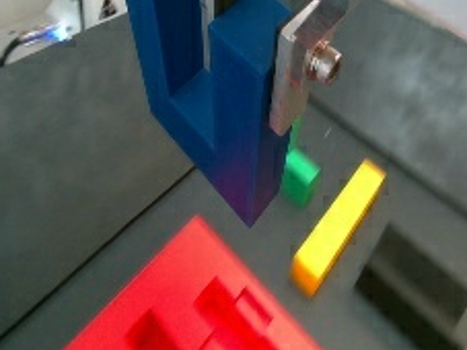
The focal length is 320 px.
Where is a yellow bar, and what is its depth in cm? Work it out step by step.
Position in the image: (317, 254)
Edge pixels: (297, 285), (374, 166)
Size in the image = √((374 - 297)² + (285 - 166)²) = 142 px
Actual size ≈ 20.6 cm
Distance from the camera = focal length × actual size / size in the image = 320 × 20.6 / 142 = 46.4 cm
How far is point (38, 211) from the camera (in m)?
0.391
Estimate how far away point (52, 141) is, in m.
0.404
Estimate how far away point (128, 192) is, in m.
0.459
